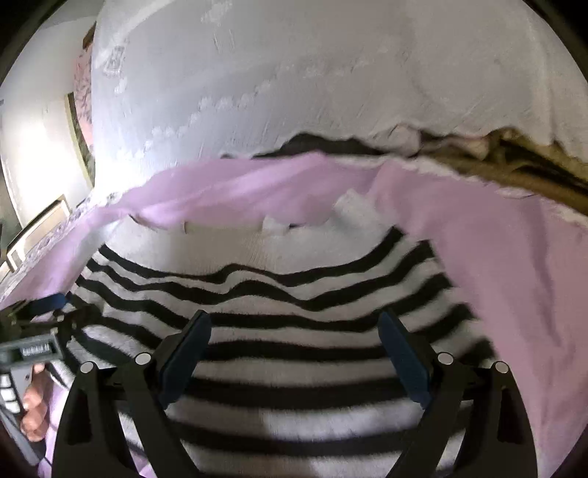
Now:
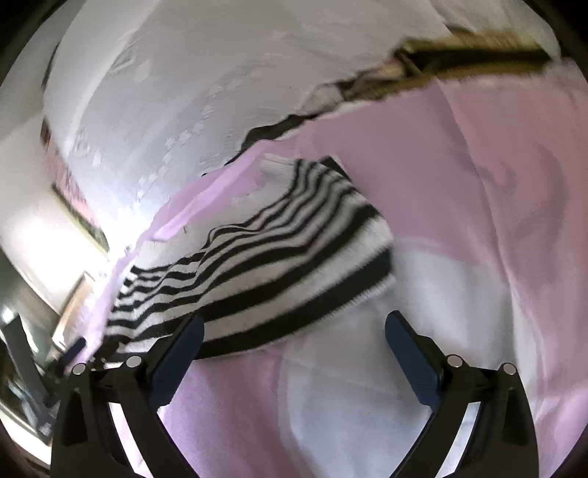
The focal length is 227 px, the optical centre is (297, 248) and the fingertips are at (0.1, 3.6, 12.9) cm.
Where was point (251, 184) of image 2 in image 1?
[293, 207]
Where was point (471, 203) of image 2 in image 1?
[541, 366]
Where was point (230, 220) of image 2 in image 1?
[260, 258]
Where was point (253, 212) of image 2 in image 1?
[301, 265]
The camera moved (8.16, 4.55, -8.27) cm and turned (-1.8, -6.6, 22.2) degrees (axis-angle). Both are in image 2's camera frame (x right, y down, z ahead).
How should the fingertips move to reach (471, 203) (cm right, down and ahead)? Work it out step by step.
Same point in image 1: (541, 366)
Lens distortion: too large to triangulate
Depth by eye ≈ 12.6 cm
Right of the camera ≈ 12.6 cm
Down from the camera ≈ -3.3 cm
Offset = (right, down, depth) - fingertips = (12.6, -3.3, 12.6) - (0.1, 3.6, 12.9) = (12.5, -6.9, -0.3) cm
Between the fingers? no
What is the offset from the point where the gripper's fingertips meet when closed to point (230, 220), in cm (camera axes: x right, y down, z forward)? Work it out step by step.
Same point in image 1: (260, 258)
Lens distortion: small
With the camera's turn undone = (260, 258) rotated by (1.8, 6.6, -22.2) degrees = (291, 259)
Disparity in x = 291 - 230 = 61 px
Pixels from centre = 291 - 297 = -6 px
Depth = (focal length × move right - pixels from centre × move ahead) / disparity = (227 × 8.16 - (-6) × (-8.27)) / 61 = (1852.32 - 49.62) / 61 = 1802.7 / 61 = 29.6 cm
Right of the camera ≈ -8.9 cm
Down from the camera ≈ -3.8 cm
Offset = (right, down, depth) - fingertips = (-8.9, -3.8, 29.6) - (0.1, 3.6, 12.9) = (-9.0, -7.4, 16.7) cm
Between the fingers? no
